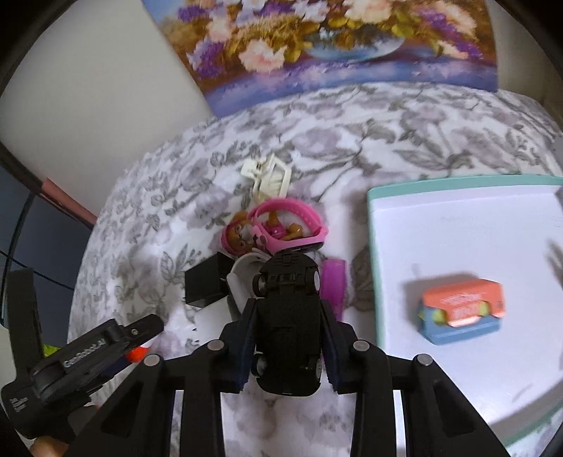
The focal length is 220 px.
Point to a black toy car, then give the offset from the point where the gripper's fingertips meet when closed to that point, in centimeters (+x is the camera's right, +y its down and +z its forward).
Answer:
[287,281], offset (0.0, -1.8, -1.4)

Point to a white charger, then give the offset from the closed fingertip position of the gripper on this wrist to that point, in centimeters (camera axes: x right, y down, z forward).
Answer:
(211, 320), offset (-6.6, 2.7, 4.5)

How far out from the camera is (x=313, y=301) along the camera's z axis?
10.5cm

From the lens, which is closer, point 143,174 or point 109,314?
point 109,314

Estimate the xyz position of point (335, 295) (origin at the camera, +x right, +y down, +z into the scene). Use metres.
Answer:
(0.039, 0.037, 0.163)

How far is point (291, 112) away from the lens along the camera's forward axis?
303mm

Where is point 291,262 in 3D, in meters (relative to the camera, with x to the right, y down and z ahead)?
(0.004, 0.008, 0.121)

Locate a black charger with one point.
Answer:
(204, 285)

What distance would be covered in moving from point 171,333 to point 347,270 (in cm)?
21.1

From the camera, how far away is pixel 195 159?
35.5 centimetres

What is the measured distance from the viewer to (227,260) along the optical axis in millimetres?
202

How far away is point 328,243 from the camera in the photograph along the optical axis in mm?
192

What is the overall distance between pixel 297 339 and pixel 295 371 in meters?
0.016

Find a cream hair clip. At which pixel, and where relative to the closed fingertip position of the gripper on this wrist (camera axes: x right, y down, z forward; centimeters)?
(269,176), offset (-1.7, -11.1, 8.7)

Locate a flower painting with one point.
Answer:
[317, 53]

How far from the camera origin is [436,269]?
0.469 ft

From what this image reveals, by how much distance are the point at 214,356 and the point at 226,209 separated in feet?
0.709

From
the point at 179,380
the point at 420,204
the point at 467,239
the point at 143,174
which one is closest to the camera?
the point at 179,380

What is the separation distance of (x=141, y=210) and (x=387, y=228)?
1.433ft

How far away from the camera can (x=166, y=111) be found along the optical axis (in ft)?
1.370

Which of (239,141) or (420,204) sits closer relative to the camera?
(420,204)

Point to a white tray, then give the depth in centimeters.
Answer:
(373, 246), 14.6 centimeters

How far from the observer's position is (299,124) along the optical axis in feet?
0.915
